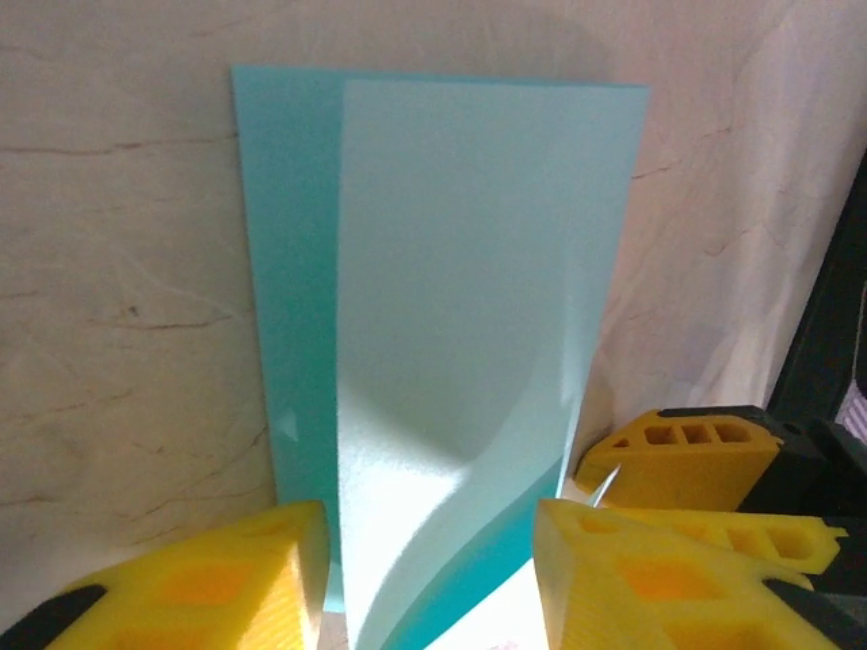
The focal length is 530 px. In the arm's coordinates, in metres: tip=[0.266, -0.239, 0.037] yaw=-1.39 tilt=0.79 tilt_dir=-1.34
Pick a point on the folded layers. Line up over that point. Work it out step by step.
Folded layers: pixel (461, 271)
Where the gripper would land: (388, 497)
Gap right in the picture ≈ 0.019 m
Gap up in the picture ≈ 0.040 m
Picture right, in the arm's axes = (cos(yaw), sin(yaw)) = (cos(-1.39), sin(-1.39)) = (0.180, -0.984)
Picture up, in the arm's axes = (-sin(yaw), cos(yaw)) = (0.984, 0.180)
Move = gap right * picture right + gap up * picture up = 0.019 * (0.180, -0.984) + 0.040 * (0.984, 0.180) = (0.043, -0.011) m
New position = tip + move = (0.266, -0.239) + (0.043, -0.011) = (0.309, -0.250) m
Distance to move = sqrt(0.043^2 + (-0.011)^2) = 0.044 m
Already lined up (within 0.02 m)? 0.044 >= 0.02, so no
